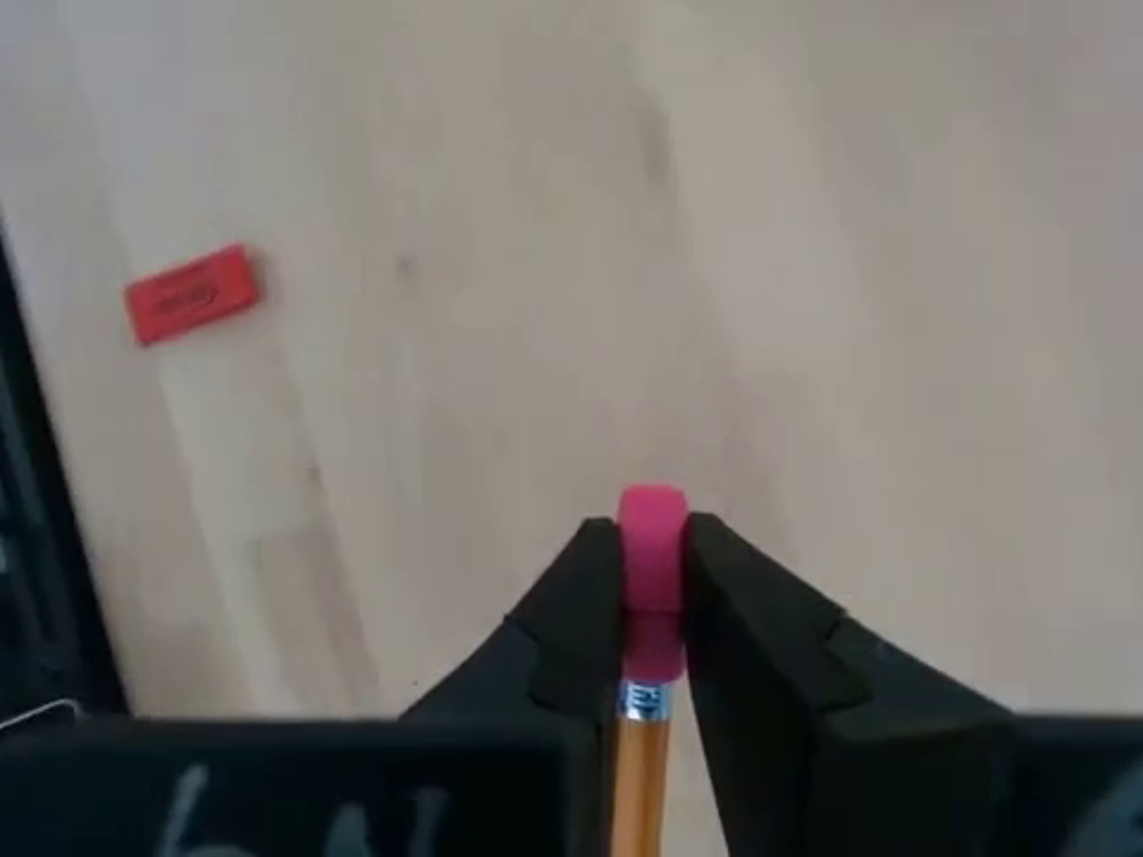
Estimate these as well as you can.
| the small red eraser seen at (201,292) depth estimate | 10.2 in |
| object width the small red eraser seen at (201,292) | 0.8 in |
